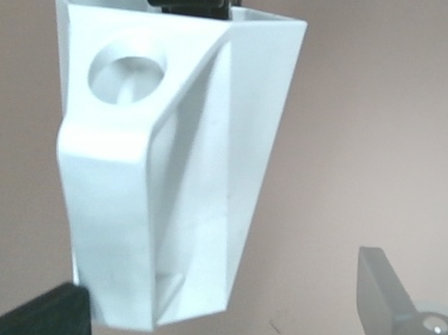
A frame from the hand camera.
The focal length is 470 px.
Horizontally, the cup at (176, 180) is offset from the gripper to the left.
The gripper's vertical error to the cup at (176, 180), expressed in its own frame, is 0.031m up.
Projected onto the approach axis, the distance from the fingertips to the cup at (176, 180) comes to 0.012m.
